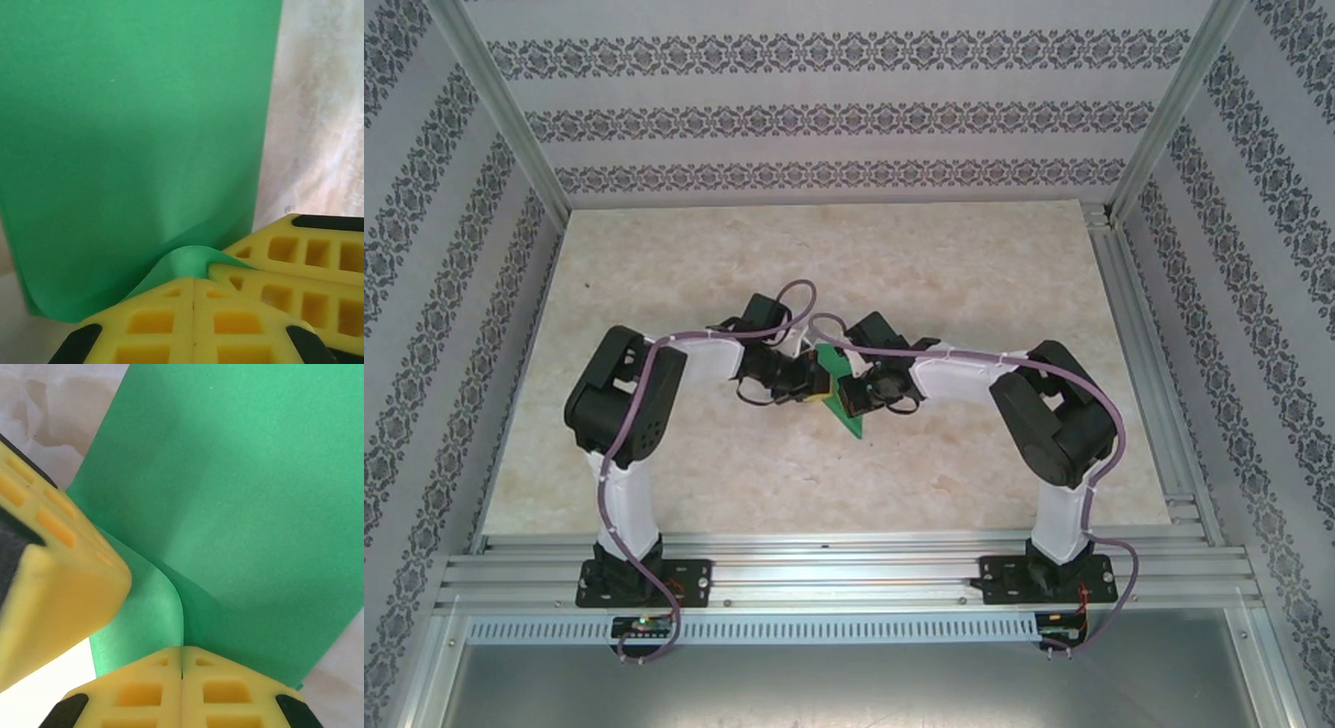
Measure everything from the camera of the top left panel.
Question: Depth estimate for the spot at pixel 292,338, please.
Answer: approximately 0.059 metres

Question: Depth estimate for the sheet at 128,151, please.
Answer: approximately 0.079 metres

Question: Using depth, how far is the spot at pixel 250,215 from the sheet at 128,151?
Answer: approximately 0.079 metres

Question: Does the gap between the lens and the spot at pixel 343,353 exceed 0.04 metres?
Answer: yes

